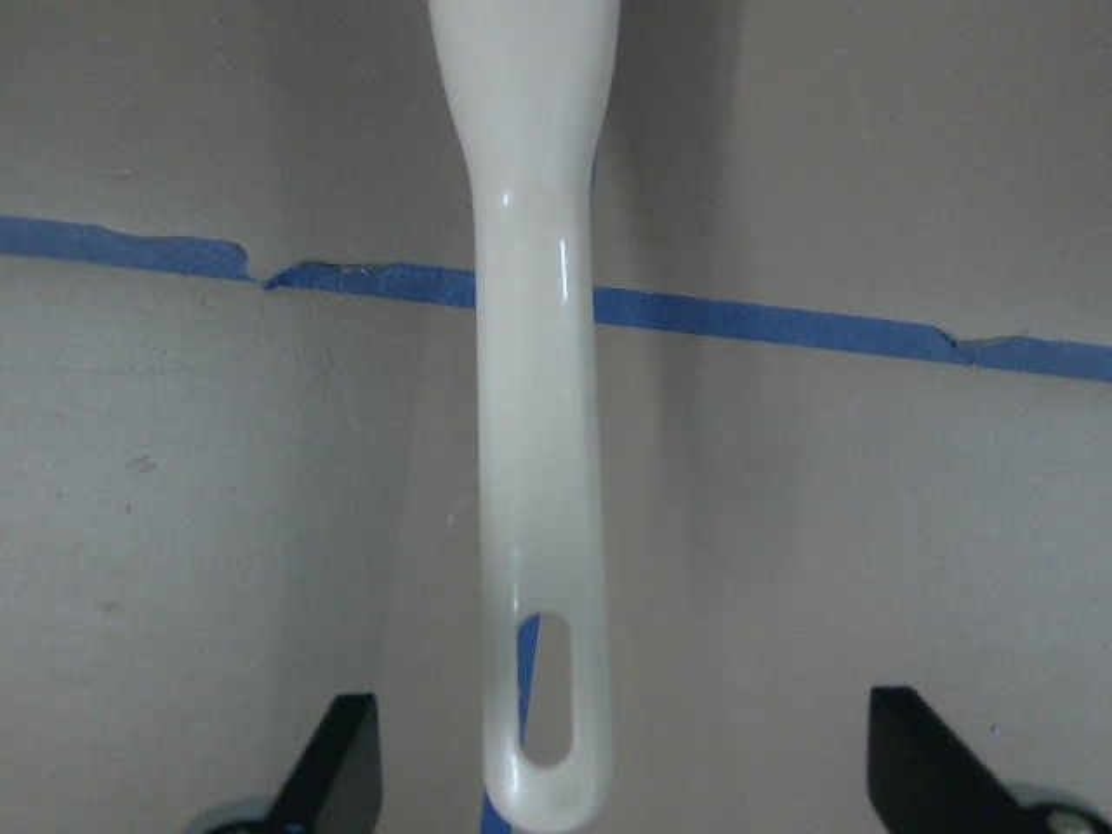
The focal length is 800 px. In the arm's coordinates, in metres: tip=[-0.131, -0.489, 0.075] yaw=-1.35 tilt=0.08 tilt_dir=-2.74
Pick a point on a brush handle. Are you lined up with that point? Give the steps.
Brush handle: at (527, 65)
Going straight down, the gripper lands at: (620, 713)
Offset right in the image ≈ -0.016 m
Offset up in the image ≈ 0.126 m
Image right, in the arm's axes = (cos(yaw), sin(yaw)) = (cos(-1.35), sin(-1.35)) = (0.219, -0.976)
Image up, in the arm's axes = (-sin(yaw), cos(yaw)) = (0.976, 0.219)
Move = offset right · image right + offset up · image up = -0.016 · (0.219, -0.976) + 0.126 · (0.976, 0.219) = (0.119, 0.043) m
New position = tip + move = (-0.131, -0.489) + (0.119, 0.043) = (-0.012, -0.446) m
Length of the move = √(0.119² + 0.043²) = 0.127 m
Lined up (within 0.02 m)? 0.127 ≥ 0.02, so no
